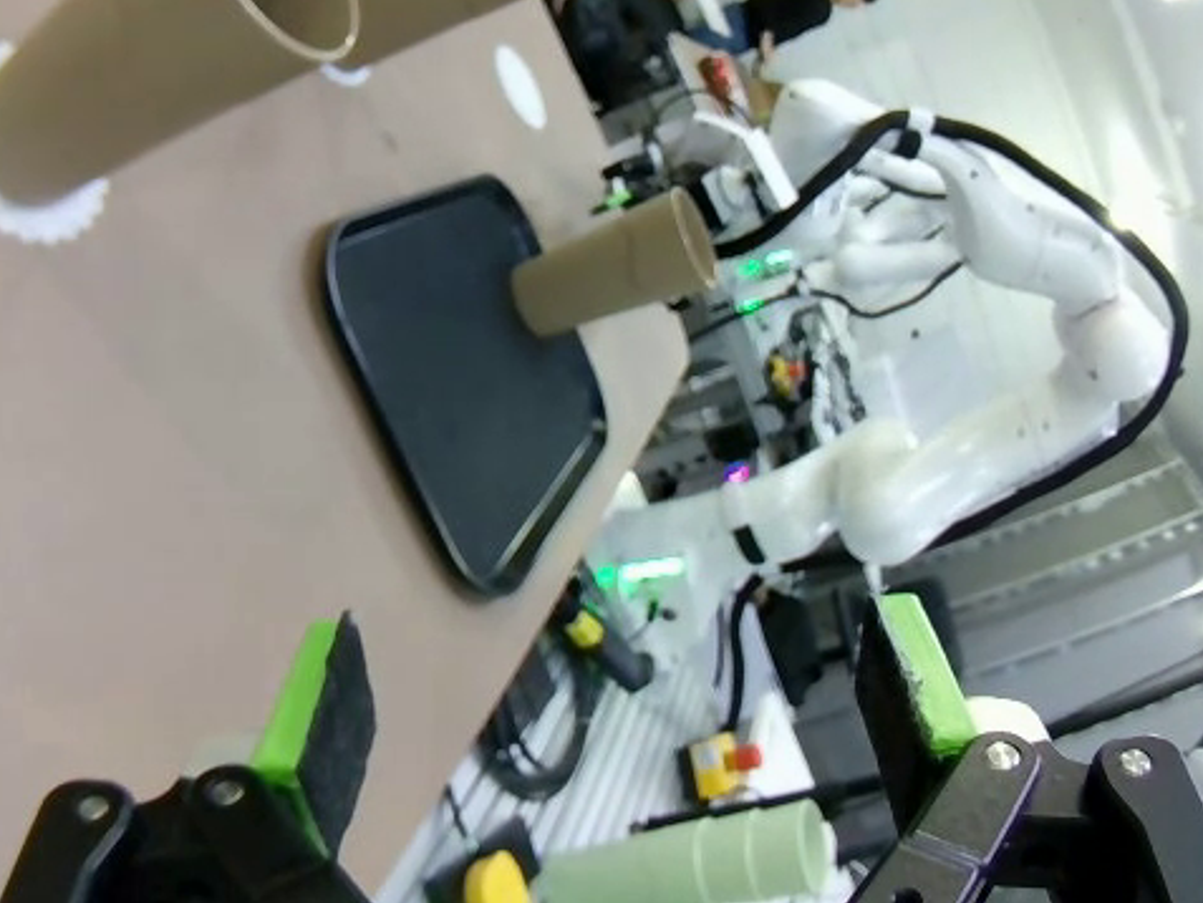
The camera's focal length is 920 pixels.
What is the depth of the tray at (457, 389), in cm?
66.1
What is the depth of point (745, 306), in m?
2.456
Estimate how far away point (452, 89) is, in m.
0.807
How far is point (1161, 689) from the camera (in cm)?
298.6
